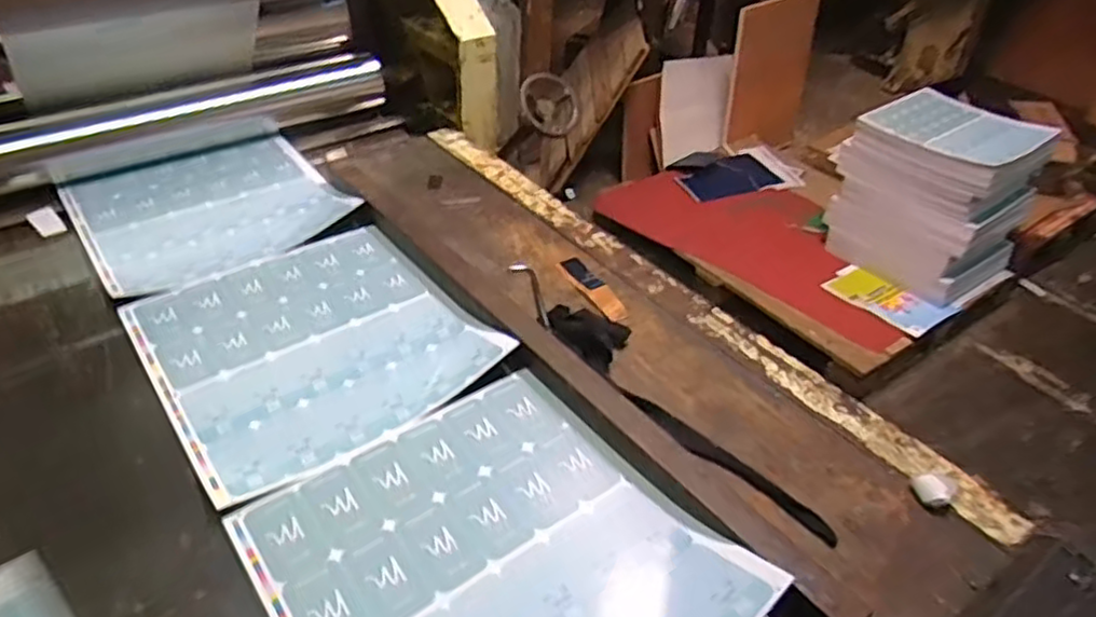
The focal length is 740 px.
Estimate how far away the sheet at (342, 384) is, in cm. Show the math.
Edge pixels: (196, 477), (517, 342)
Physical span ≈ 42.7 cm
Apparent span = √((517 - 196)² + (477 - 342)²) = 348 px
Depth = focal length × physical span / apparent span = 740 × 42.7 / 348 = 90.8 cm
